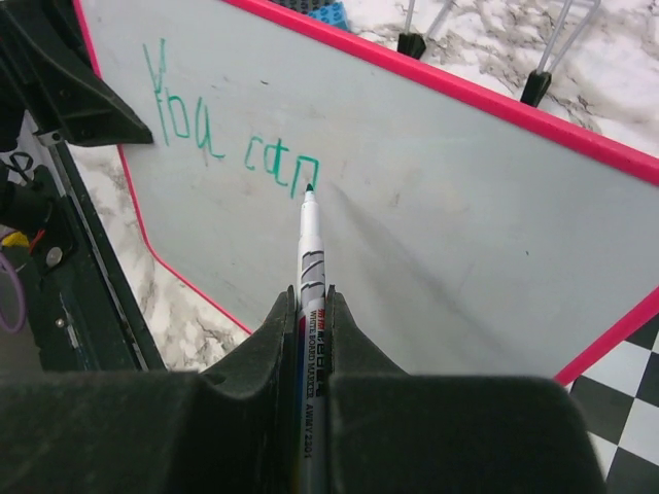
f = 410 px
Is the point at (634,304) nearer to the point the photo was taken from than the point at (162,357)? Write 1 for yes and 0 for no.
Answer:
1
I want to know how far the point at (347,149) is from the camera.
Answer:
Seen from the camera, the point at (347,149) lies at a depth of 19.3 centimeters.
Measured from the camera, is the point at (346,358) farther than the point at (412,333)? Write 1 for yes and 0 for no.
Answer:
0
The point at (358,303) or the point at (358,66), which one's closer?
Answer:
Depth-wise, of the point at (358,66) and the point at (358,303), the nearer is the point at (358,66).
